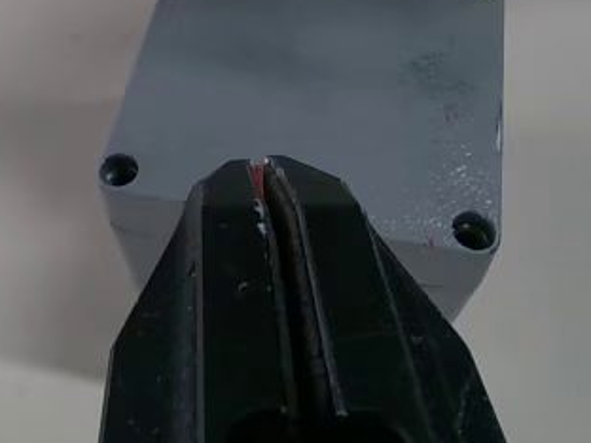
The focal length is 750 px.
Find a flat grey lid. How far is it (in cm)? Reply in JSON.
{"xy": [328, 78], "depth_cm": 15.3}
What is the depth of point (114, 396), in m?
0.061
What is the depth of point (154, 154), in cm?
13.8
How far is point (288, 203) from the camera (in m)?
0.080
